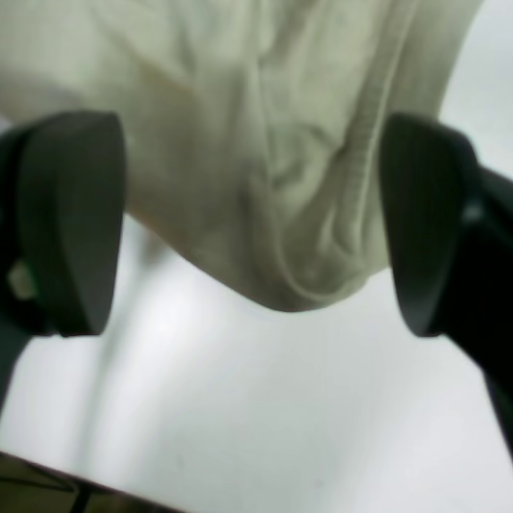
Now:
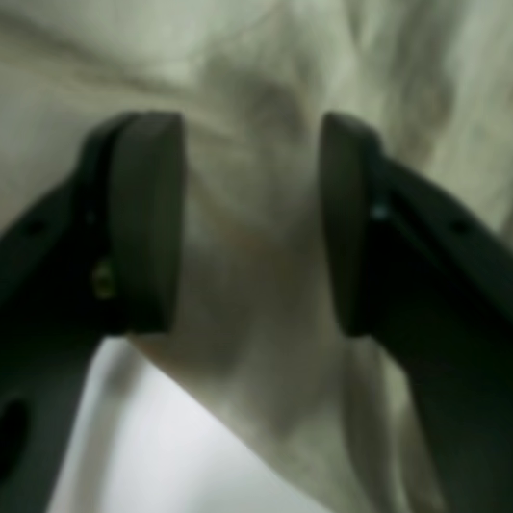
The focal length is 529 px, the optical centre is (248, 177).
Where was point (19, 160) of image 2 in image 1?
out of view
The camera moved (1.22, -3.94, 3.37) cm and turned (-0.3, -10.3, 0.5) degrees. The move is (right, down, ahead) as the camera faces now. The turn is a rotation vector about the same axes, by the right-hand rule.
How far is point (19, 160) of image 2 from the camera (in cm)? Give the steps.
Same point in image 1: out of view, so can't triangulate
Depth by eye ≈ 13.9 cm
